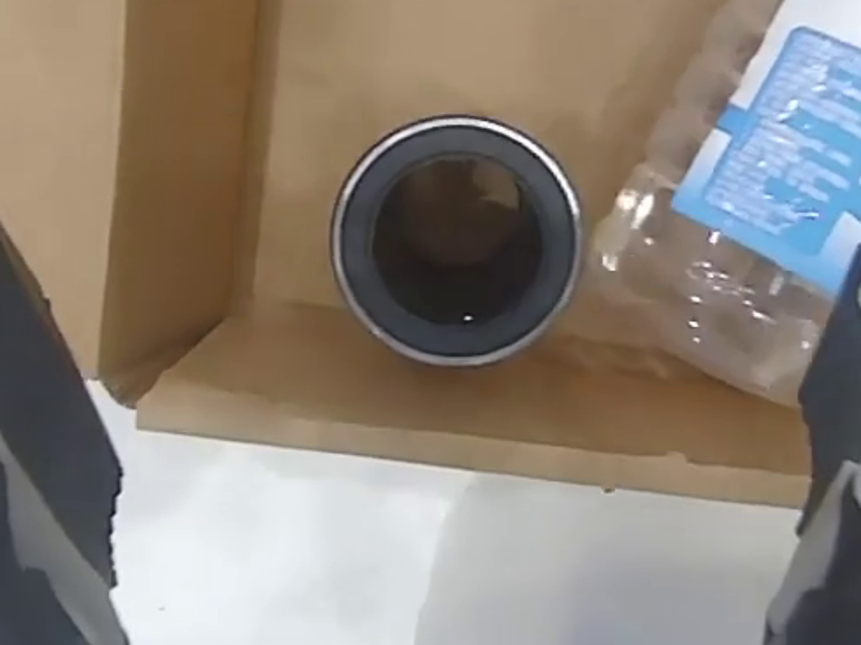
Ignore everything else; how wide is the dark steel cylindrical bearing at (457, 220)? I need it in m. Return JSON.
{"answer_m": 0.050}
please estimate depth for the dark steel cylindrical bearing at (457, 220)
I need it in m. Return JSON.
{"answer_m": 0.232}
